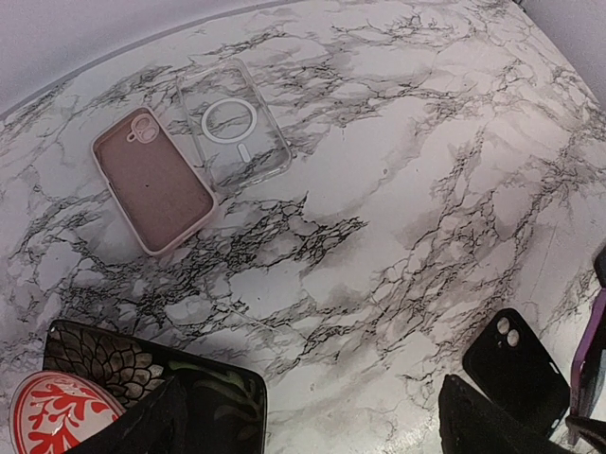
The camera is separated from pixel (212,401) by 209 millimetres.
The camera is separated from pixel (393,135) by 304 millimetres.
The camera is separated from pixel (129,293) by 238 millimetres.
